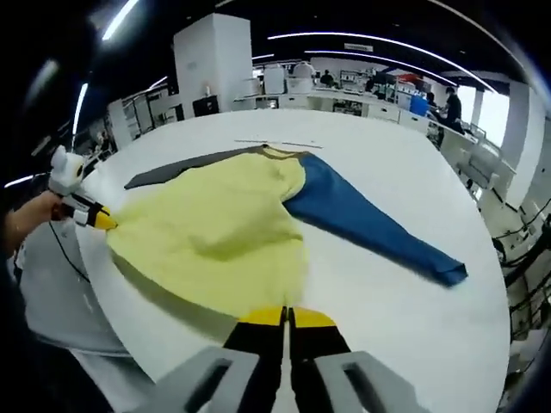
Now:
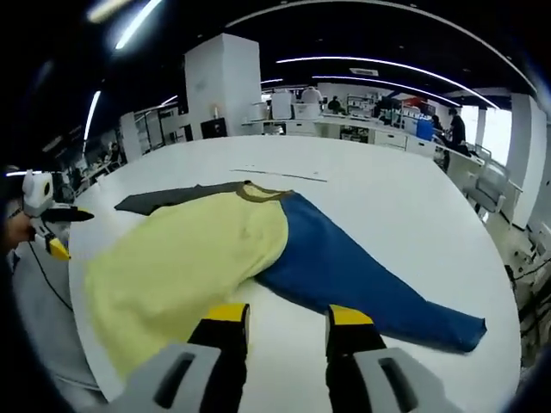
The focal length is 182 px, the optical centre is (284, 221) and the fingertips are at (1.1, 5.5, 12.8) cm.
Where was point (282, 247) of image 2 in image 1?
[303, 191]
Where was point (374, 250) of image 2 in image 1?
[372, 197]
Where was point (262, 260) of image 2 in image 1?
[288, 200]
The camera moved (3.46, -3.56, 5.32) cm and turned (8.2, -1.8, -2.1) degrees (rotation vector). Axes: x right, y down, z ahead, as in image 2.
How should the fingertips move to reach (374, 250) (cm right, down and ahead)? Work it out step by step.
Match in image 1: (372, 197)
Lens distortion: too large to triangulate
Depth by eye ~ 23.1 cm
Right of the camera ~ 12.6 cm
Down from the camera ~ 4.1 cm
Offset = (right, down, depth) - fingertips = (12.6, 4.1, 23.1) - (1.1, 5.5, 12.8) = (11.5, -1.4, 10.3) cm
Would the fingertips close on that exact spot? no
